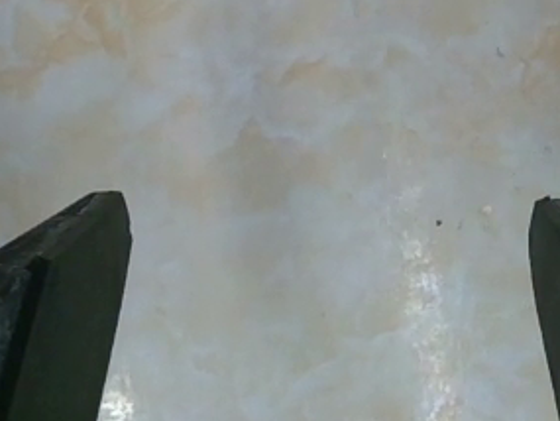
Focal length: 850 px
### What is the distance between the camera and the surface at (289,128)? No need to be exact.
0.33 m.

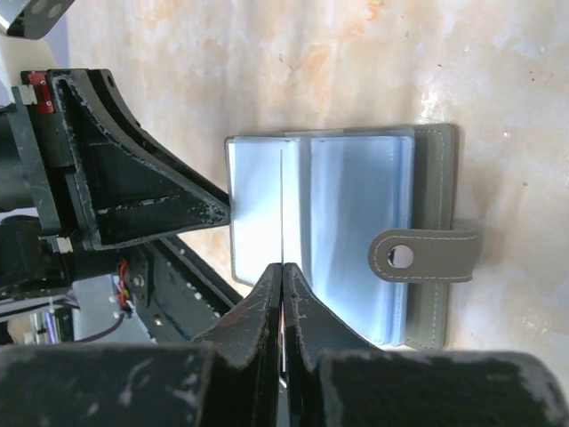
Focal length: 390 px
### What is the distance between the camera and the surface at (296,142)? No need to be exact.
0.21 m.

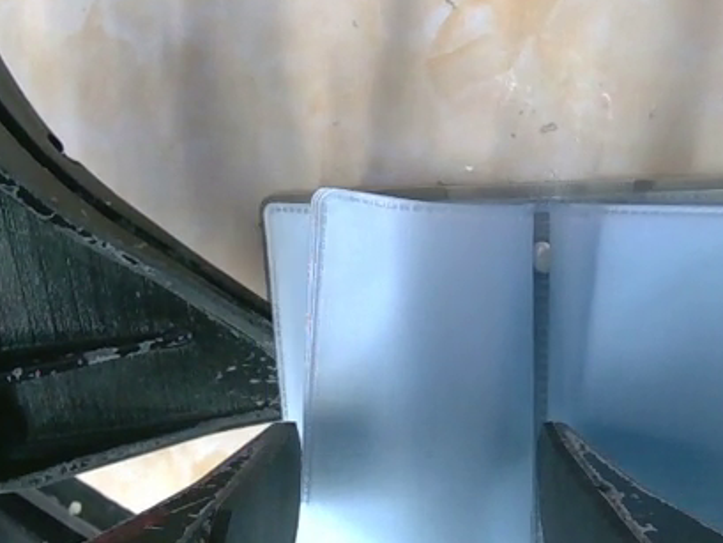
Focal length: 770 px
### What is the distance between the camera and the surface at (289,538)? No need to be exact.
0.13 m.

